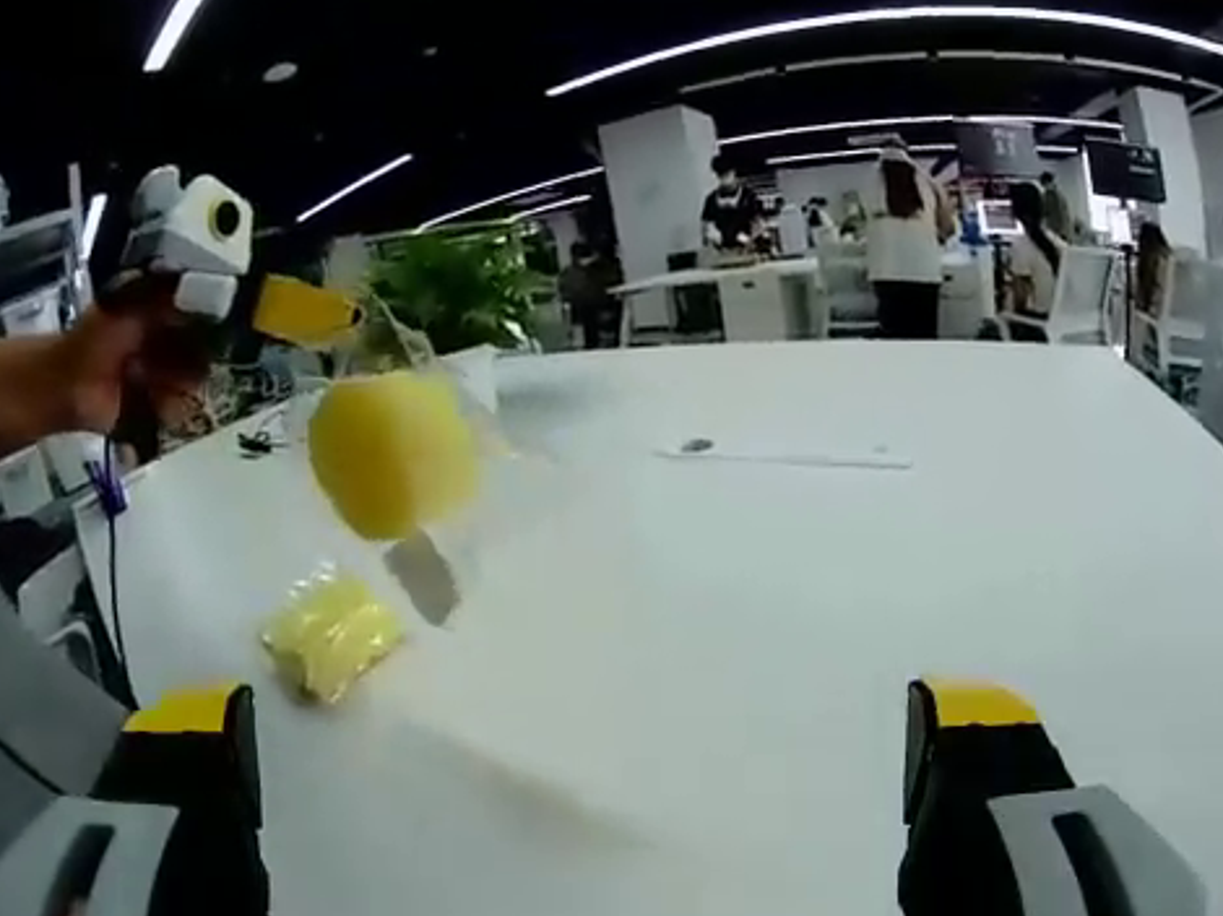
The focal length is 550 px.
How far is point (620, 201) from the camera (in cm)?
537.6
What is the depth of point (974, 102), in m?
3.928
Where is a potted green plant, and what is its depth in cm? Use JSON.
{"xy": [451, 287], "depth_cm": 80.1}
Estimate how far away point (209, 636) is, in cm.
41.2
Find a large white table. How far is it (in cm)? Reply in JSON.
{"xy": [891, 618], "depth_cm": 29.7}
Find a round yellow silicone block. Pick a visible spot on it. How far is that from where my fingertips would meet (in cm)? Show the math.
Where the fingertips would meet: pixel (627, 675), depth ≈ 12.8 cm
Round yellow silicone block: pixel (394, 451), depth ≈ 21.2 cm
Forward = object depth − fingertip depth = 21.2 − 12.8 = 8.4 cm
Right of the fingertips ≈ -8.7 cm
Down from the fingertips ≈ -5.6 cm
Total distance = √(forward² + right² + down²) = √(8.4² + (-8.7)² + (-5.6)²) = 13.3 cm
